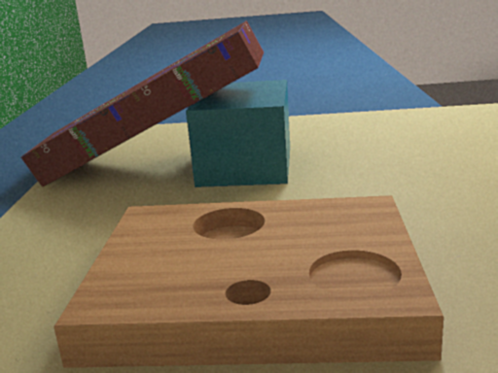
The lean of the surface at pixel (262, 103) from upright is 89 degrees.
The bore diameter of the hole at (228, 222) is 4.2 cm.
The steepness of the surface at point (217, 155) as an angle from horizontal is 90 degrees.
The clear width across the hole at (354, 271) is 4.3 cm.
